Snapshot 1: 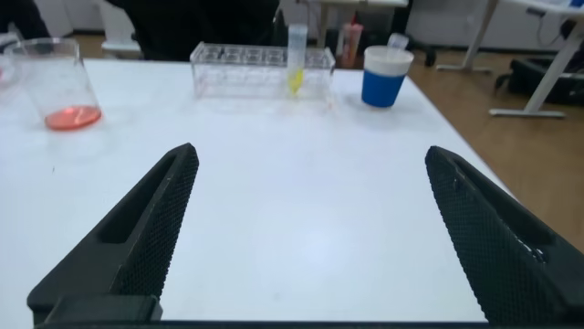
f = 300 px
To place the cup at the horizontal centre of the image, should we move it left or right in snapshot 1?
left
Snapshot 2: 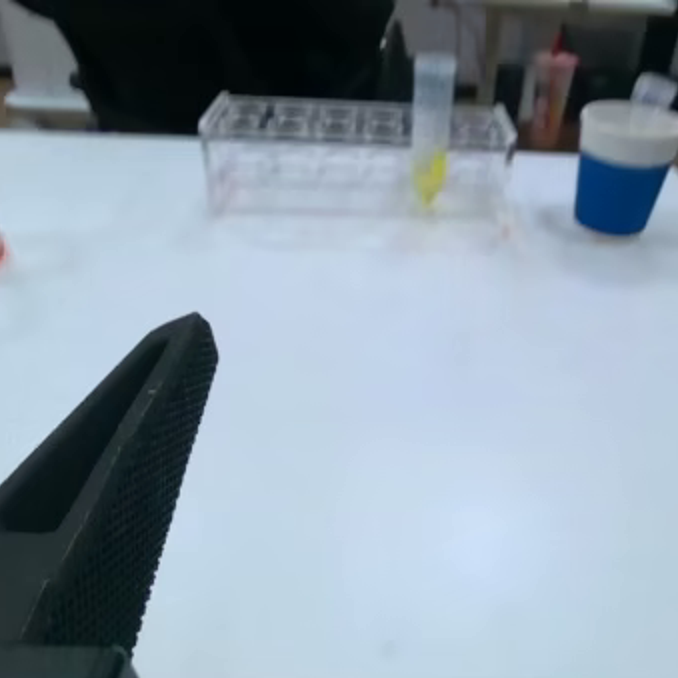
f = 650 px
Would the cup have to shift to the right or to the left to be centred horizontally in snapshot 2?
left
